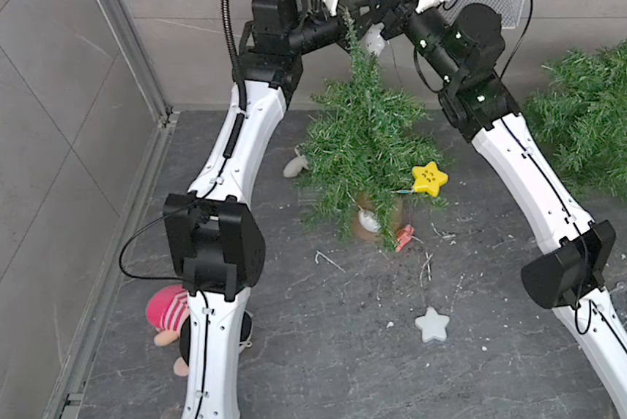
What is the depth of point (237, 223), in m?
0.586
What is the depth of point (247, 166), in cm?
63.5
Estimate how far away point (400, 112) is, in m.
0.807
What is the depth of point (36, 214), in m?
0.847
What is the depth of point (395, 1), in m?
0.710
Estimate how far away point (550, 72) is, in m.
0.881
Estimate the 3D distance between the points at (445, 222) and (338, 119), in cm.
35.3
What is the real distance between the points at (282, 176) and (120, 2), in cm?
45.9
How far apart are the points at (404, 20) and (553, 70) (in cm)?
29.0
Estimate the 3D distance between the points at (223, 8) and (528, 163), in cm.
43.1
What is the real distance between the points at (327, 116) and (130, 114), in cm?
64.3
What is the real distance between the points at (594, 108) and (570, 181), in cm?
15.7
